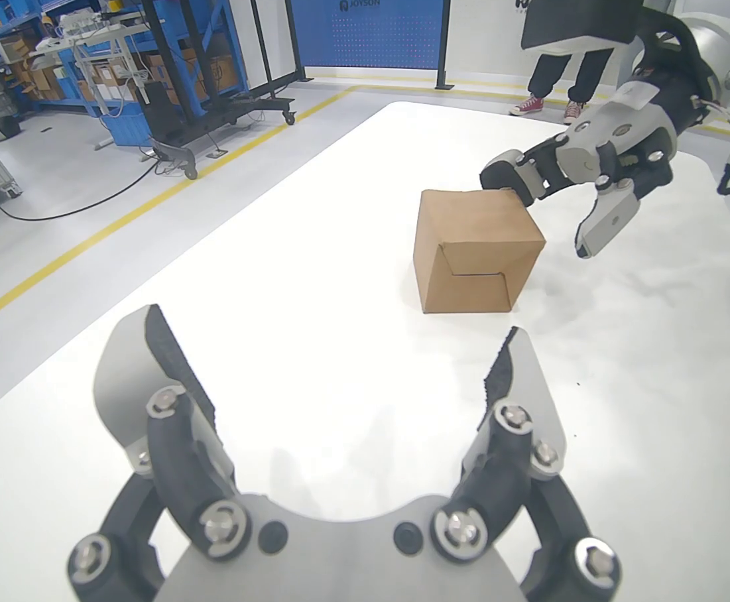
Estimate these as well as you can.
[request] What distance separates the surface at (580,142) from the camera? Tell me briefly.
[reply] It's roughly 248 millimeters from the lens.
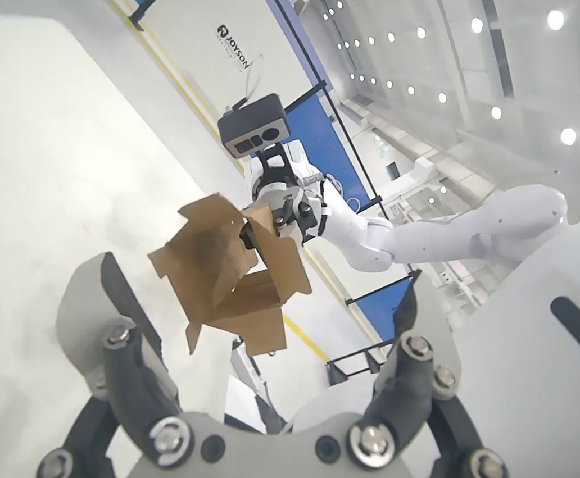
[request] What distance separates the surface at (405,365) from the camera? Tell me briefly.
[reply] It's roughly 75 millimeters from the lens.
